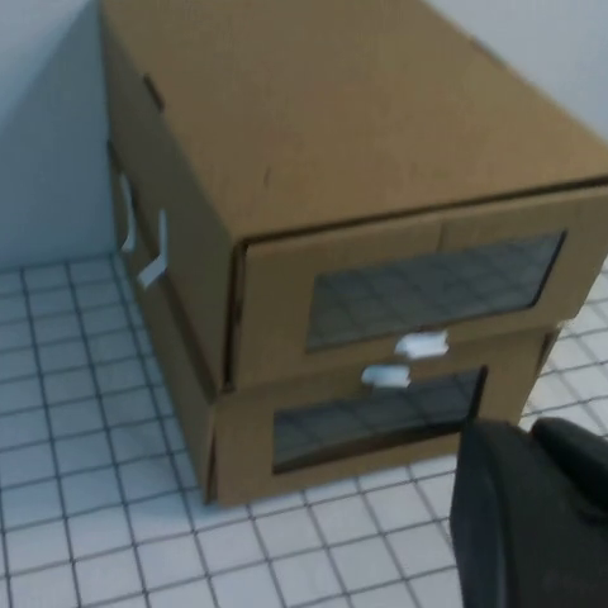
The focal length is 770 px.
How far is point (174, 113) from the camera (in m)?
0.528
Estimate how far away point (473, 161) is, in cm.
49.6
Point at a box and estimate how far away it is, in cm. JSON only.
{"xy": [364, 186], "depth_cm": 47.2}
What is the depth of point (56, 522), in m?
0.609
